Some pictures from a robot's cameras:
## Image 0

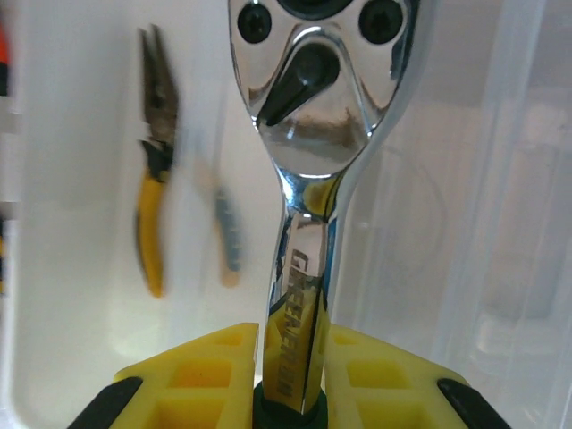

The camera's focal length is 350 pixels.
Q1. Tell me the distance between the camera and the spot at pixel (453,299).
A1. Close to 19.9 centimeters.

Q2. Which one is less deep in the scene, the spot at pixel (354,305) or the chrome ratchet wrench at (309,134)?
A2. the chrome ratchet wrench at (309,134)

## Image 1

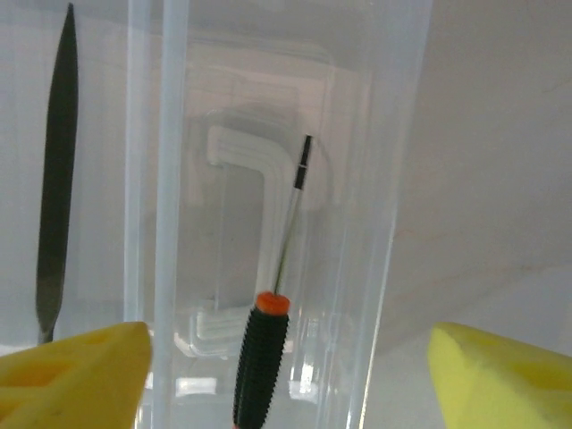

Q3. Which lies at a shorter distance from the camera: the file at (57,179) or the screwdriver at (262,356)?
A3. the screwdriver

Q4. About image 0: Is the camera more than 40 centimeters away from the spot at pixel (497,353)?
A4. no

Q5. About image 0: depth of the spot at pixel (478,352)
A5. Roughly 20.1 centimeters.

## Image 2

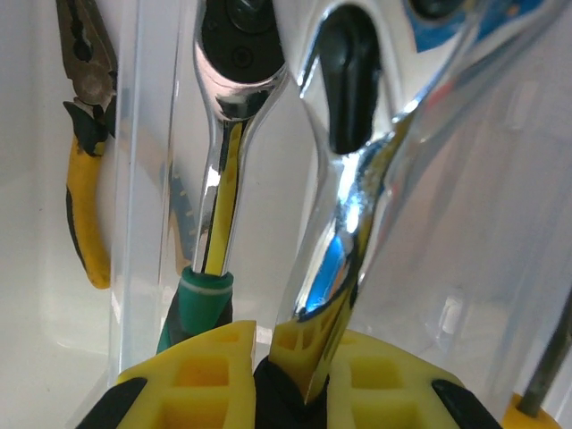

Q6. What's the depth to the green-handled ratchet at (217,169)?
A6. The camera is 9.8 centimeters from the green-handled ratchet at (217,169).

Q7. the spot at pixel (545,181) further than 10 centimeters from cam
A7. yes

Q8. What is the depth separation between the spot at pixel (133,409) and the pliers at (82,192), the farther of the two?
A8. Around 12.2 centimeters, I think.

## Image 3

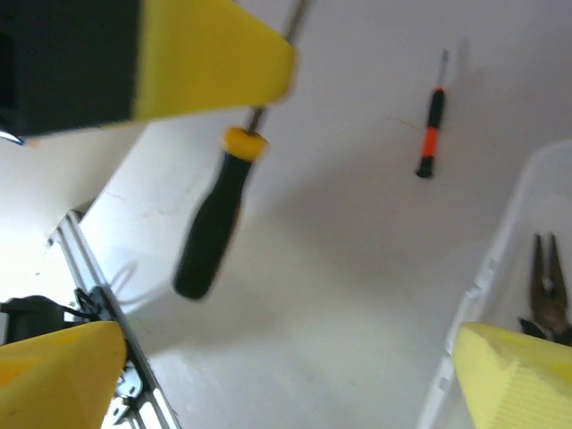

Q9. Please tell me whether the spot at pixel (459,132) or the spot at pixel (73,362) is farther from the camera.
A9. It would be the spot at pixel (459,132).

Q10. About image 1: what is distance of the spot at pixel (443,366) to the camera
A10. It's 8.7 centimeters away.

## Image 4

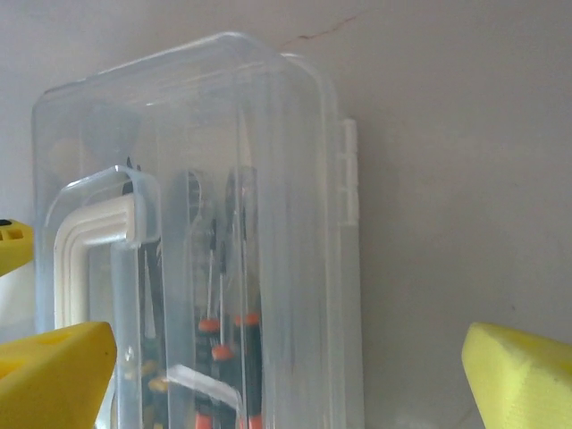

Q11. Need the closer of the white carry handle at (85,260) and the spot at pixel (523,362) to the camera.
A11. Going with the spot at pixel (523,362).

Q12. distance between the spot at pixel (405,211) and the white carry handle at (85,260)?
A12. Estimated: 17.8 centimeters.

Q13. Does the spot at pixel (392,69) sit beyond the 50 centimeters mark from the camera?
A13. no

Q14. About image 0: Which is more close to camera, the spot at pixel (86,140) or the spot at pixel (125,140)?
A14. That's the spot at pixel (86,140).

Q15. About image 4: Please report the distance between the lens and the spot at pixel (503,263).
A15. 19.2 centimeters.

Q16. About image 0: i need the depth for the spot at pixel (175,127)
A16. The camera is 21.1 centimeters from the spot at pixel (175,127).

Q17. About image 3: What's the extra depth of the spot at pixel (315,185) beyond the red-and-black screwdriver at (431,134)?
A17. Around 6.2 centimeters, I think.

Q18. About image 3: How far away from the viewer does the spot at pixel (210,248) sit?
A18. I'd estimate 11.0 centimeters.

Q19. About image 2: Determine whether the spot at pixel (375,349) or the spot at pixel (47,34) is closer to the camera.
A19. Closer: the spot at pixel (375,349)

